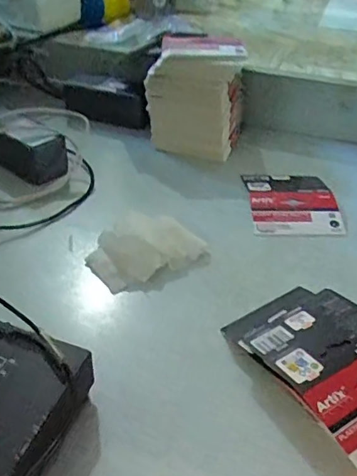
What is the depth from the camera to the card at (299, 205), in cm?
60.0
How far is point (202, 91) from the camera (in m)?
0.638
